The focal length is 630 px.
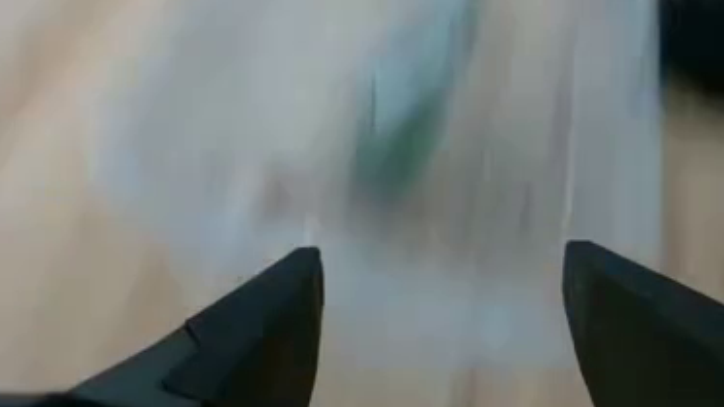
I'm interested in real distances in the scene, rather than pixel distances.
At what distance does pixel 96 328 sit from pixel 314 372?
246mm

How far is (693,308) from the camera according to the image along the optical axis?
77 millimetres

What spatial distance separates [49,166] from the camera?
0.342 m

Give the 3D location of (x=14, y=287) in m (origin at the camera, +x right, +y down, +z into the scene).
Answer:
(-0.167, 0.040, 0.312)

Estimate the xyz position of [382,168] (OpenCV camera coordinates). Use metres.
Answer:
(0.013, -0.021, 0.380)

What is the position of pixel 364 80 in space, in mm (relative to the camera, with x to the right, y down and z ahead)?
(2, -80, 407)

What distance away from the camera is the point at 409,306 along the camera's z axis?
0.344 metres

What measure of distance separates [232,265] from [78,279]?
7.4 cm

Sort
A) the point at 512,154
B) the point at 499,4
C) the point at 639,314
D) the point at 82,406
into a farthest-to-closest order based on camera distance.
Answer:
the point at 499,4 → the point at 512,154 → the point at 639,314 → the point at 82,406

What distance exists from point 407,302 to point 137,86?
0.660ft

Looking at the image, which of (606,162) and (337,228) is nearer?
(337,228)

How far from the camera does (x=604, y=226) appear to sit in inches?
15.39

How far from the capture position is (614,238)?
38.8 cm

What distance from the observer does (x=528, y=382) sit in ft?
1.107

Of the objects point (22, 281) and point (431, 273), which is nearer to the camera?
point (22, 281)

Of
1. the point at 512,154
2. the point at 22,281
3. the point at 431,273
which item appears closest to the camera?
the point at 22,281

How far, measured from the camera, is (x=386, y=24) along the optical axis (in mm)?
433

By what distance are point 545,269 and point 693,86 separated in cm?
21.4

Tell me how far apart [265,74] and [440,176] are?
12.6cm

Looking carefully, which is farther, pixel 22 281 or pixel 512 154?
pixel 512 154

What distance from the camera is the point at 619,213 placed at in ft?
1.305

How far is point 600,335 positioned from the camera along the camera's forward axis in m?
0.090

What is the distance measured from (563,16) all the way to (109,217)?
0.351 metres
